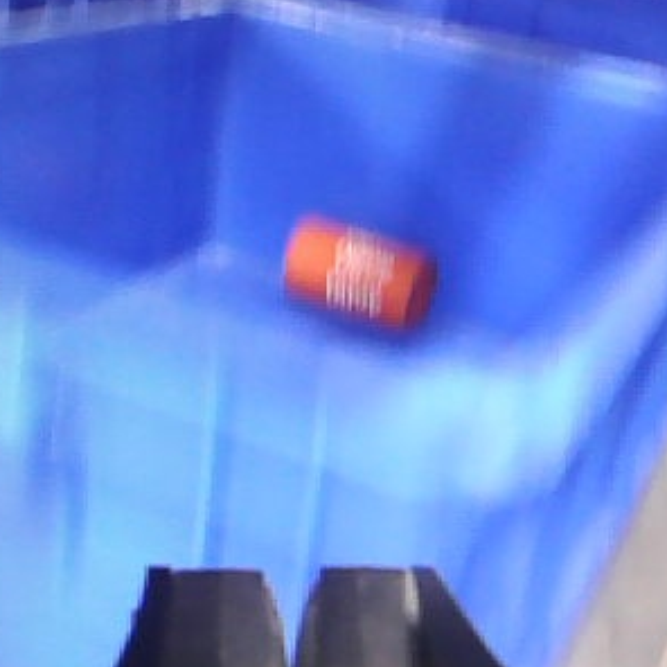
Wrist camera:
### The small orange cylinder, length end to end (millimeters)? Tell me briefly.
In real life, the small orange cylinder is about 84 millimeters long.

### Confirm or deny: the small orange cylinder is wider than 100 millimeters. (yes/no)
no

